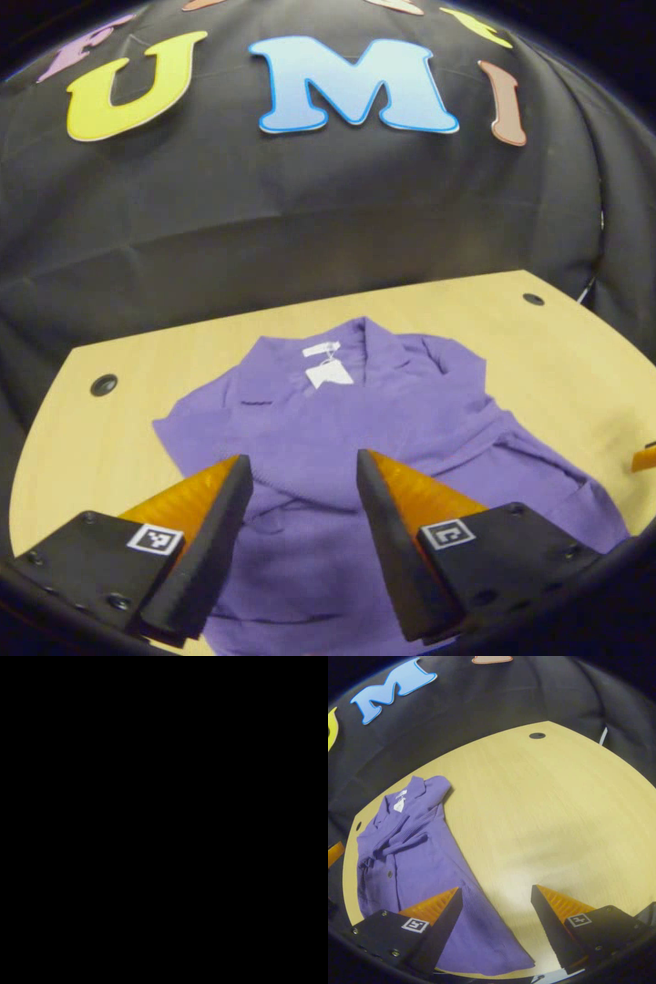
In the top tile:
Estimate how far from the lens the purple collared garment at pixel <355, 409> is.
29.4 cm
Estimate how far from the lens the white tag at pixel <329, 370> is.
36.3 cm
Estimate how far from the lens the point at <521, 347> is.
40.6 cm
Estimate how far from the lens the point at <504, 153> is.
48.1 cm
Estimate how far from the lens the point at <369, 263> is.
56.5 cm
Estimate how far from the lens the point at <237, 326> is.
48.7 cm
